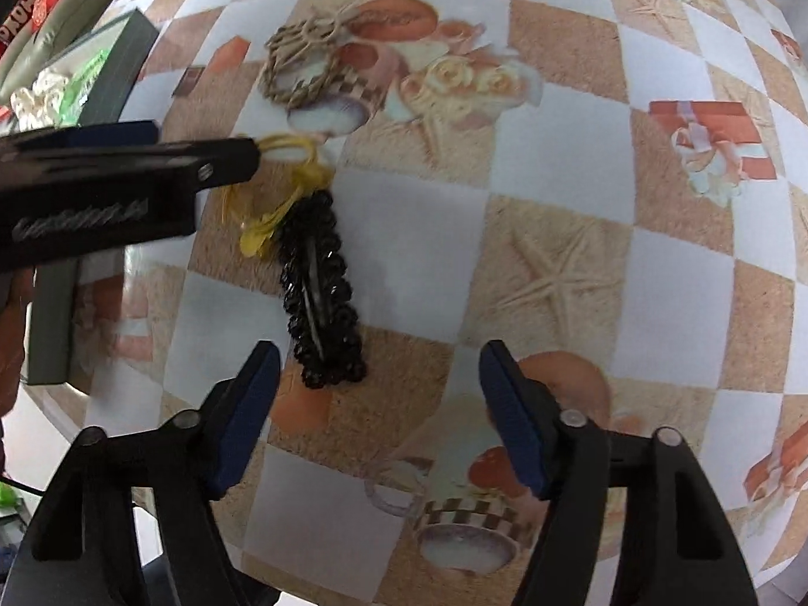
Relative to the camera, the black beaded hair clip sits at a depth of 14cm.
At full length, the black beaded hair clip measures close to 8cm.
